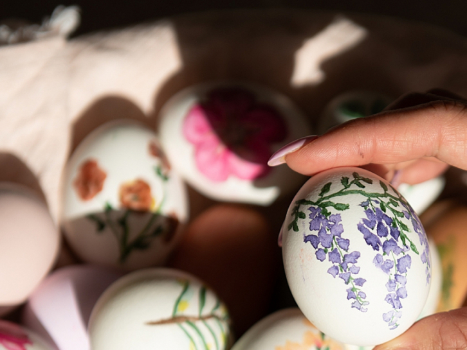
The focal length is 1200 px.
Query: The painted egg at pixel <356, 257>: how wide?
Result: 0.045 metres
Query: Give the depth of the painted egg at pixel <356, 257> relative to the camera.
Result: 0.373 metres
